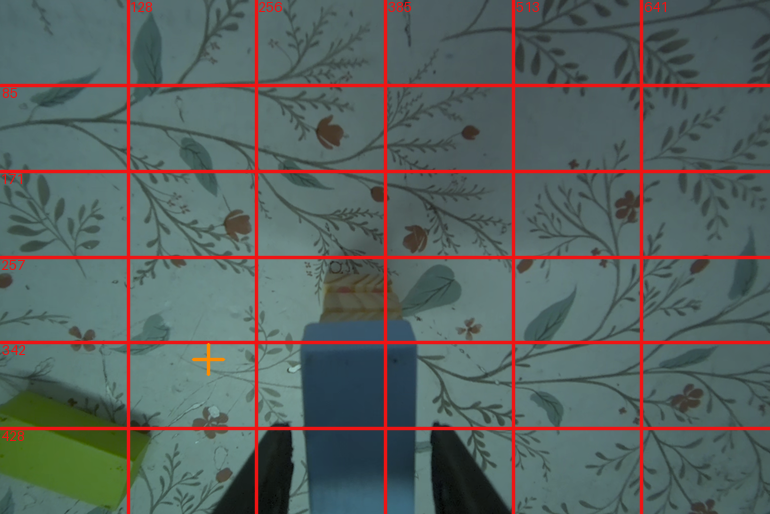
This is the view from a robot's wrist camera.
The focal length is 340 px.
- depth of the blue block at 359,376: 8.1 centimeters.
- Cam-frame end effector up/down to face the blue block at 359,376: Up.
